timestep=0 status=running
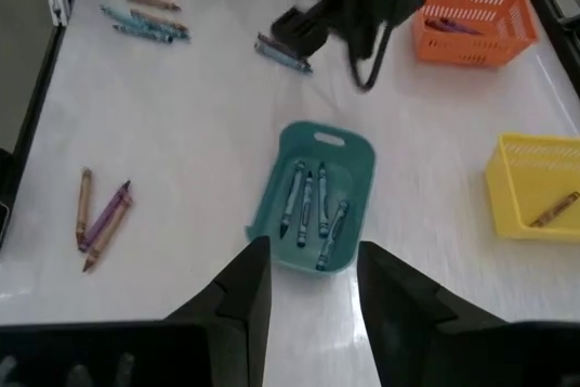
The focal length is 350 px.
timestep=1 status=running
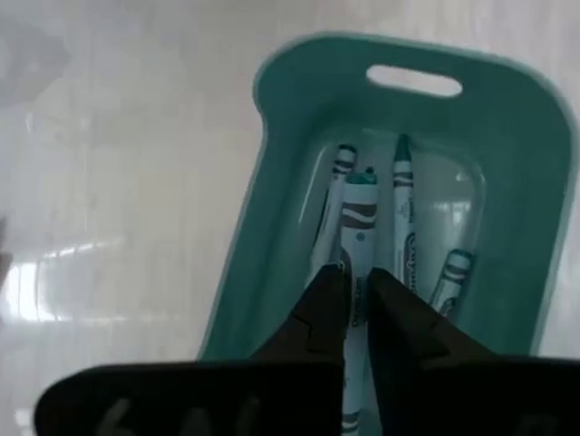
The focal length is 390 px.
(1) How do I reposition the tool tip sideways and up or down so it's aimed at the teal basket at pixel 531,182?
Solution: right 6.0 cm and up 2.2 cm
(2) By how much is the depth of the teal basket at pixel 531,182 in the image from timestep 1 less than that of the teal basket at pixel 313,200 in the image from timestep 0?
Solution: 27.2 cm
